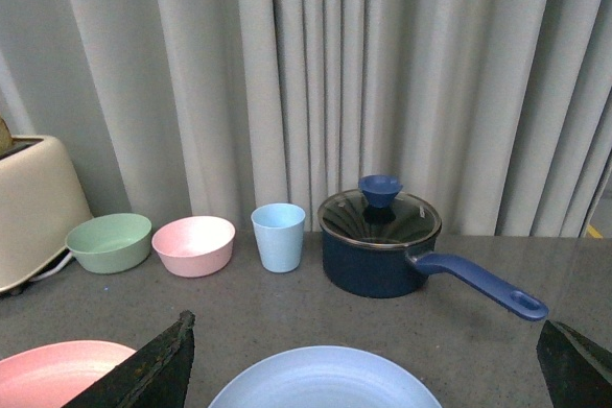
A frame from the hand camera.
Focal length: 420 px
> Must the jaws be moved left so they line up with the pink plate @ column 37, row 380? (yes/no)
yes
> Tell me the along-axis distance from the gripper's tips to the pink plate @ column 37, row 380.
20.9 centimetres
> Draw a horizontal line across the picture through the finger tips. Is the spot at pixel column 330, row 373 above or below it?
below
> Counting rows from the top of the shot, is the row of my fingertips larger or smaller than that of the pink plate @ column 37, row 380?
smaller
